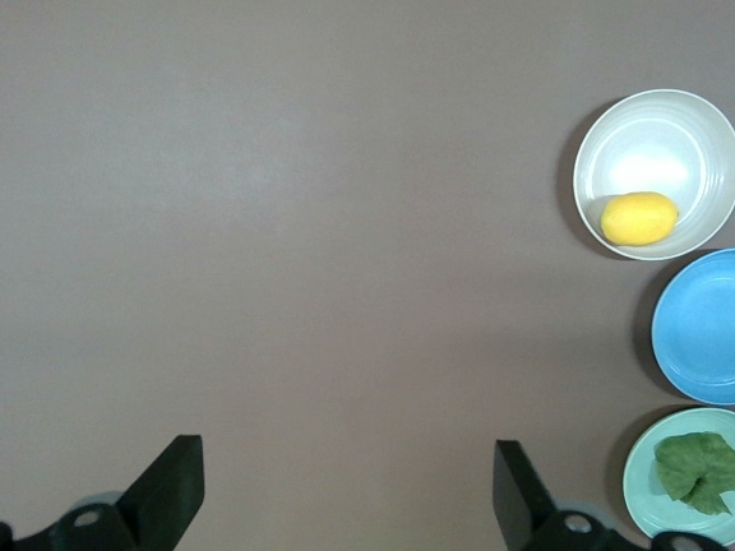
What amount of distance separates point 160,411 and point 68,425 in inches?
5.00

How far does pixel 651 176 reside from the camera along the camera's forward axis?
58.7 cm

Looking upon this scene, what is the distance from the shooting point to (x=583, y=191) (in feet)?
1.921

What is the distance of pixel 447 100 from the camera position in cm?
58.7

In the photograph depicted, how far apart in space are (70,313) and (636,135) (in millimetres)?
737

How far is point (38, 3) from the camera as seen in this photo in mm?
588

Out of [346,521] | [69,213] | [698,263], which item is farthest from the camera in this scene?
[346,521]

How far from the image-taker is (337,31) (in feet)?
1.906

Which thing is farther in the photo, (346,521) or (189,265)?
(346,521)

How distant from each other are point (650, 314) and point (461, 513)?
360 millimetres

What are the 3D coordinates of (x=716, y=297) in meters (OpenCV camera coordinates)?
(0.435, 0.028, 0.600)

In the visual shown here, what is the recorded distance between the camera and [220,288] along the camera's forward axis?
2.065ft

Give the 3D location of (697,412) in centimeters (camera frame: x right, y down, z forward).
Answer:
(42.2, 17.6, 61.6)

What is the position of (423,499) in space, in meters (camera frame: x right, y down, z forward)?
(0.075, 0.301, 0.659)

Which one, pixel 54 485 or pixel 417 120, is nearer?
pixel 417 120

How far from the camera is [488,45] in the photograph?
57.7 cm

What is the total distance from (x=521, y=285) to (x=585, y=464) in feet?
0.854

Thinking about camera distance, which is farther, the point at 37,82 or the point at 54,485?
the point at 54,485

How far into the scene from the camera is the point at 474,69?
58.1 cm

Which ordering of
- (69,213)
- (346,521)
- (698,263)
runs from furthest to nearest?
(346,521)
(69,213)
(698,263)

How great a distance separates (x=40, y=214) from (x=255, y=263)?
27.6 cm

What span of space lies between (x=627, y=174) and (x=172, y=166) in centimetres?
55.3

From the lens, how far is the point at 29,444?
0.669 m
